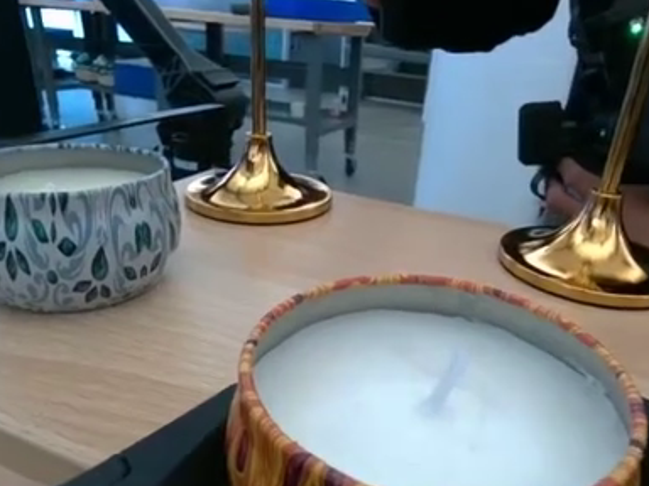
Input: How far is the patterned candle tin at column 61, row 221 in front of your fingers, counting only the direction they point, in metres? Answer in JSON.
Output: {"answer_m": 0.036}
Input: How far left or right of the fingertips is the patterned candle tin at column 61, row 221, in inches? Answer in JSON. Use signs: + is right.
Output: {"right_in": -3.3}
